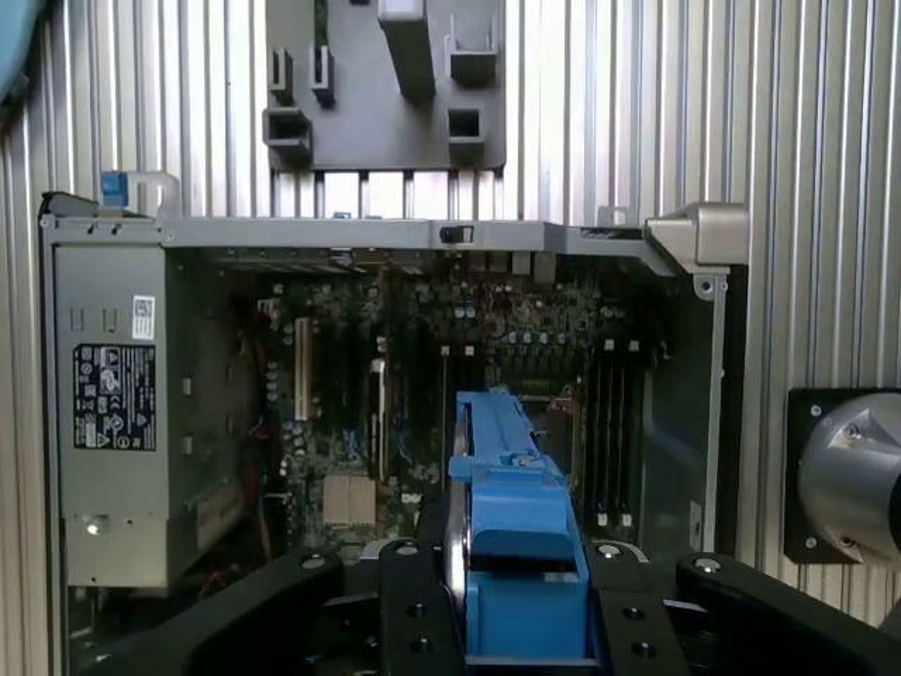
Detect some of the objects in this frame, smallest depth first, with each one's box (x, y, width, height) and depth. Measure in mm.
1. light blue object: [449, 390, 144, 269]; 105 mm
2. gray metal corner clamp: [645, 203, 105, 72]; 321 mm
3. light blue object: [101, 172, 27, 36]; 327 mm
4. silver metal cylinder: [798, 393, 103, 175]; 451 mm
5. black square mounting plate: [783, 389, 118, 176]; 492 mm

